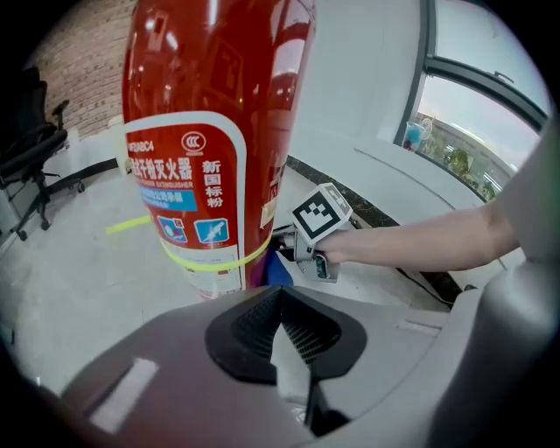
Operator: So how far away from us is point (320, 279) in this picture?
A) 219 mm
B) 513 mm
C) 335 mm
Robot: A) 219 mm
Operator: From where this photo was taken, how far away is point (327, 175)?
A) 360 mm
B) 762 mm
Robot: B) 762 mm
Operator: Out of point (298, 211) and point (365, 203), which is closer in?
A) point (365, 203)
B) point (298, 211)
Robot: B) point (298, 211)
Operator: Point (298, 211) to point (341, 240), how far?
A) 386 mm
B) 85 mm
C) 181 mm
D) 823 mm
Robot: B) 85 mm
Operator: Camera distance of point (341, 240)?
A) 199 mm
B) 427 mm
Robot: A) 199 mm
